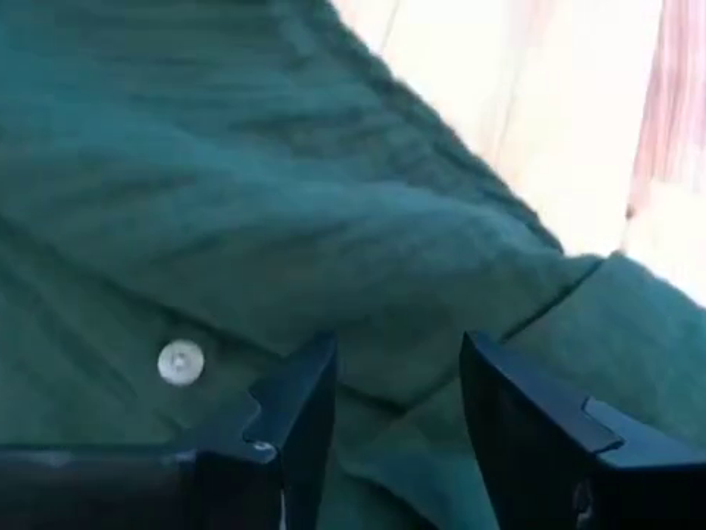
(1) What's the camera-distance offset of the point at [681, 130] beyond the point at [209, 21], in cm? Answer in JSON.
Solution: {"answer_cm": 2}
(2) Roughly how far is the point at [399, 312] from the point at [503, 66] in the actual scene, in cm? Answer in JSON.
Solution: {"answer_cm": 10}
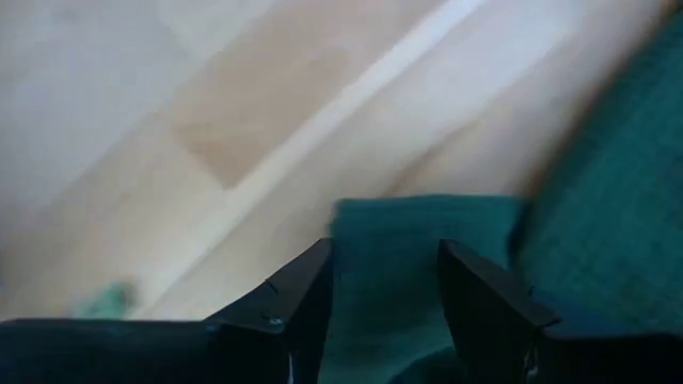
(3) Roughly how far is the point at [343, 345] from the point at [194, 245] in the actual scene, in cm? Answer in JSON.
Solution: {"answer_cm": 7}
